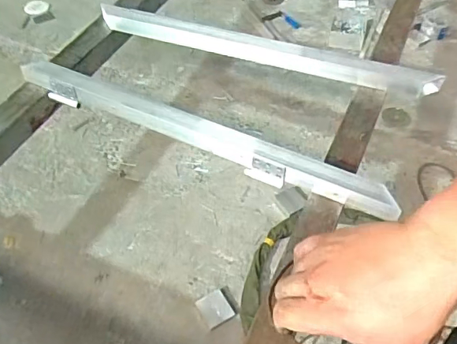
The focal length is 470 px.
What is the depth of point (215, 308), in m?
1.333
